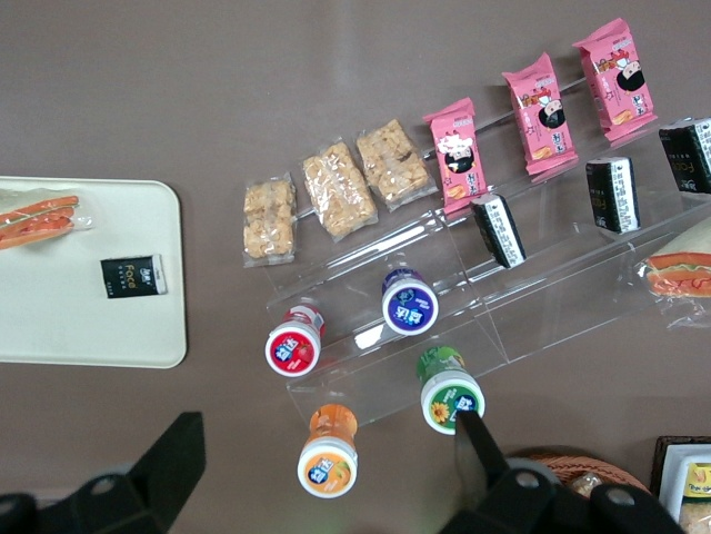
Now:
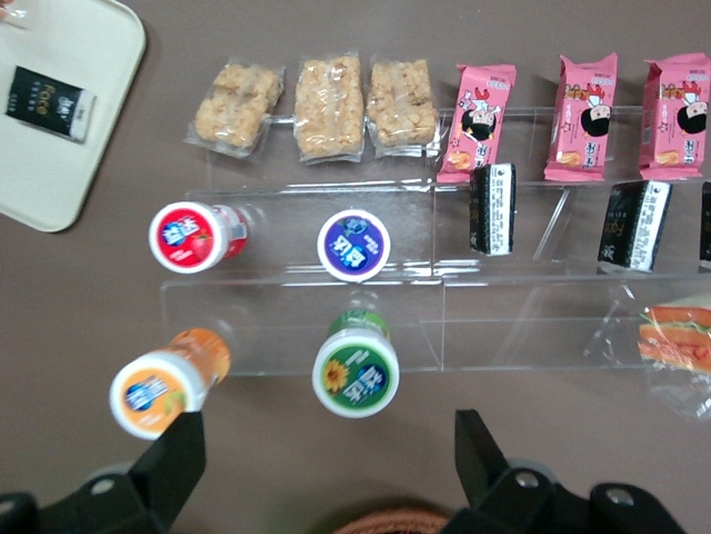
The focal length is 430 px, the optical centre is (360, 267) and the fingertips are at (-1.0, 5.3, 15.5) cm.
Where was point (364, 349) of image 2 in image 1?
[452, 387]
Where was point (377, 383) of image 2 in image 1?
[470, 405]
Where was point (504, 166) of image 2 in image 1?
[495, 201]
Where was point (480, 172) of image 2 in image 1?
[478, 210]
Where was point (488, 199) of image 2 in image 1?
[492, 229]
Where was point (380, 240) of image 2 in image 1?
[428, 298]
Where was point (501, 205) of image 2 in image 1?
[504, 229]
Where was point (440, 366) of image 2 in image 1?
[506, 361]
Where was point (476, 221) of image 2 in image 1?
[489, 245]
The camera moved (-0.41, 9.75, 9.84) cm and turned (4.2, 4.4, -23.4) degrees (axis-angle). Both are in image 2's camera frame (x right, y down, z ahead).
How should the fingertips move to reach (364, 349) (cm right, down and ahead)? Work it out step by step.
Match in image 1: (452, 387)
Lens distortion: small
Corrected for the turn = (452, 387) rotated by (-4.2, -4.4, 23.4) degrees = (359, 440)
Shift in y = 440 − 349 = 91 px
Pixels from centre = 440 − 267 = 173 px
Depth = (focal length × move down − pixels from centre × move ahead) ÷ shift = (430 × 9.75 − 173 × 9.84) ÷ 91 = (4192.5 − 1702.32) ÷ 91 = 2490.18 ÷ 91 = 27.4 cm
Right of the camera = (x − centre x) × depth ÷ focal length = (364 − 360) × 27.4 ÷ 430 = 0.3 cm
Down from the camera = (y − centre y) × depth ÷ focal length = (349 − 267) × 27.4 ÷ 430 = 5.2 cm
From the fingertips = (right, down, depth) − fingertips = (0.3, 5.2, 27.4) − (-1.0, 5.3, 15.5) = (1.3, -0.1, 11.9) cm
Between the fingers? no
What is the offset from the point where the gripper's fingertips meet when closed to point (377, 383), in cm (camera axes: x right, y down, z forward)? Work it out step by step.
Match in image 1: (470, 405)
Lens distortion: small
Corrected for the turn = (470, 405) rotated by (-4.2, -4.4, 23.4) degrees = (368, 465)
Shift in y = 465 − 383 = 82 px
Pixels from centre = 465 − 267 = 198 px
Depth = (focal length × move down − pixels from centre × move ahead) ÷ shift = (430 × 9.75 − 198 × 9.84) ÷ 82 = (4192.5 − 1948.32) ÷ 82 = 2244.18 ÷ 82 = 27.4 cm
Right of the camera = (x − centre x) × depth ÷ focal length = (377 − 360) × 27.4 ÷ 430 = 1.1 cm
Down from the camera = (y − centre y) × depth ÷ focal length = (383 − 267) × 27.4 ÷ 430 = 7.4 cm
From the fingertips = (right, down, depth) − fingertips = (1.1, 7.4, 27.4) − (-1.0, 5.3, 15.5) = (2.1, 2.1, 11.9) cm
Between the fingers? no
